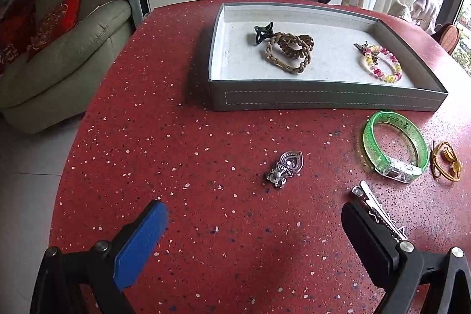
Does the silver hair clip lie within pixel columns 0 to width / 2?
no

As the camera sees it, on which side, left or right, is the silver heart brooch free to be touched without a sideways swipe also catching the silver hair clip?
left

